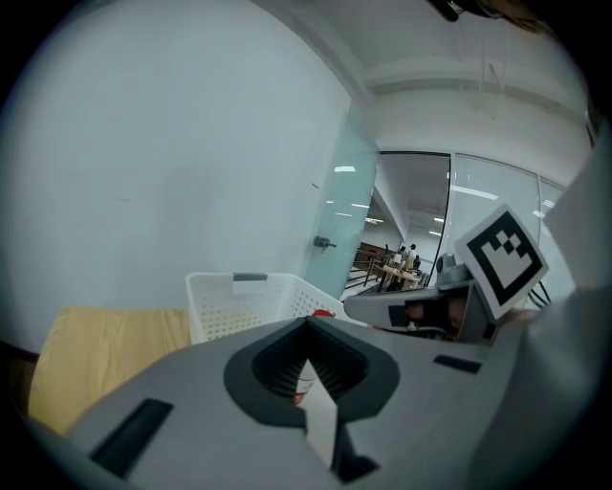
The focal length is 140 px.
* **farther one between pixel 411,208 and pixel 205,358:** Pixel 411,208
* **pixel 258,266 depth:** 34.6 inches
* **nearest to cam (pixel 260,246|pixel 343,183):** Pixel 260,246
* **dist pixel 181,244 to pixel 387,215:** 150.4 inches
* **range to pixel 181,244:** 21.2 inches
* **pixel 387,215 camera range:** 128.0 inches
